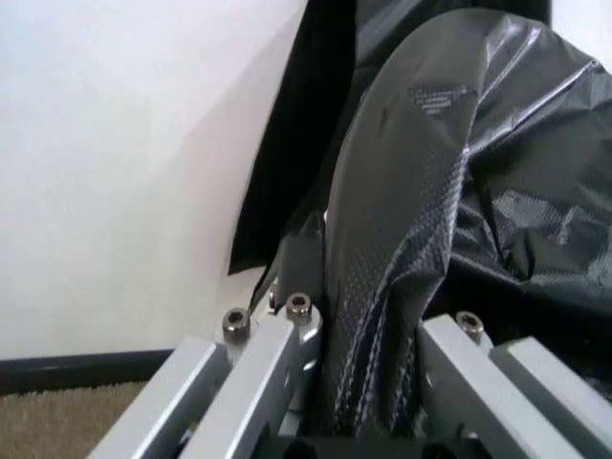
**Question:** So how far away from us is the spot at column 228, row 244 in this picture?
**Answer:** ~0.361 meters

**Question:** How far are the spot at column 85, row 149 and the spot at column 228, row 244 from each other?
**Answer:** ~0.156 meters

**Question:** Let me know the depth of the spot at column 560, row 403.
**Answer:** ~0.066 meters

**Question:** Is the spot at column 294, row 268 out past 0.05 meters from the camera?
**Answer:** Yep

